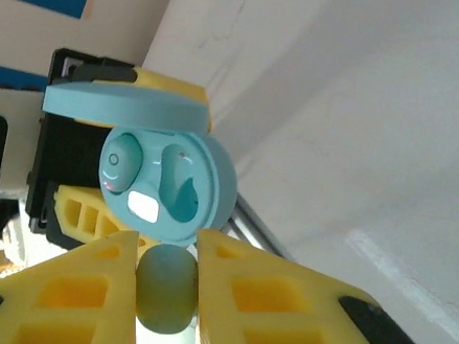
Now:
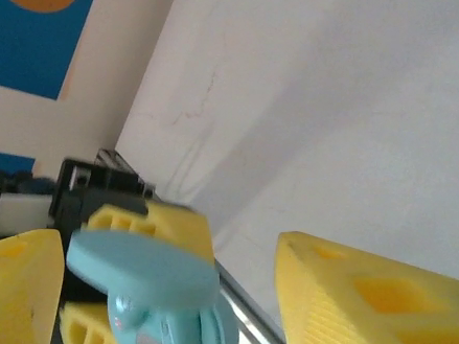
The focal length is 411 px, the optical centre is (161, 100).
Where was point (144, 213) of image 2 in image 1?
moved
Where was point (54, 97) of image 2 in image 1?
[78, 16]
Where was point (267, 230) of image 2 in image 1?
[291, 161]
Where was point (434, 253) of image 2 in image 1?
out of view
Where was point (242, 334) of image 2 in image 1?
hidden
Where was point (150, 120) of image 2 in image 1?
[176, 43]
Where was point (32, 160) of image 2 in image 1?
hidden
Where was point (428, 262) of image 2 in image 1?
out of view
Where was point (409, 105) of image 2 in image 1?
out of view
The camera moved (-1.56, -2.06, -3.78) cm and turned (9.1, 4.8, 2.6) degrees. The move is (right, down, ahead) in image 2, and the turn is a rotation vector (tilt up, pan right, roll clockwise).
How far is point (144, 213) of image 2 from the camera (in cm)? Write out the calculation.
Match in image 1: it moved, so can't triangulate
Depth ≈ 18.2 cm
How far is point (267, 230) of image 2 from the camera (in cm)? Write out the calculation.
Match in image 1: (291, 161)
Lens distortion: small
Without the rotation = (291, 161) rotated by (-9.1, -4.8, -2.6) degrees = (262, 222)
Parallax in y = 222 - 230 = -8 px, too small to triangulate
Depth ≈ 48.2 cm
